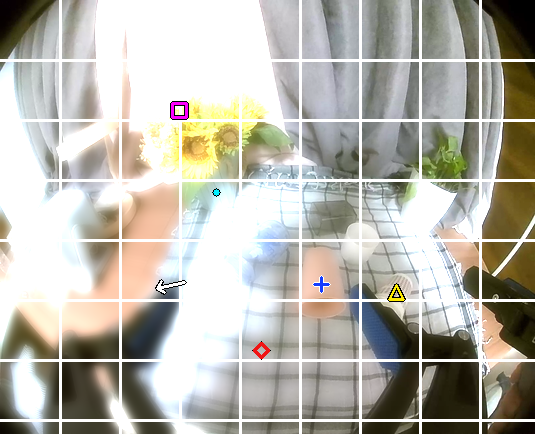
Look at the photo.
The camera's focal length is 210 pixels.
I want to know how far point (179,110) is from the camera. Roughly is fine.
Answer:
319 mm
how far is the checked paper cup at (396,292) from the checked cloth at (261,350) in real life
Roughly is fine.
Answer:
230 mm
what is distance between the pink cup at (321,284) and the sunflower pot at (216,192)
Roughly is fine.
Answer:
309 mm
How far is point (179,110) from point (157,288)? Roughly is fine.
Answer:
342 mm
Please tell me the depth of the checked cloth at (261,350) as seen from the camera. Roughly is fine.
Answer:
270 mm
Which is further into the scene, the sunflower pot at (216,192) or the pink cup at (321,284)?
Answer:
The sunflower pot
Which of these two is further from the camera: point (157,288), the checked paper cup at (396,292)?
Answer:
Point (157,288)
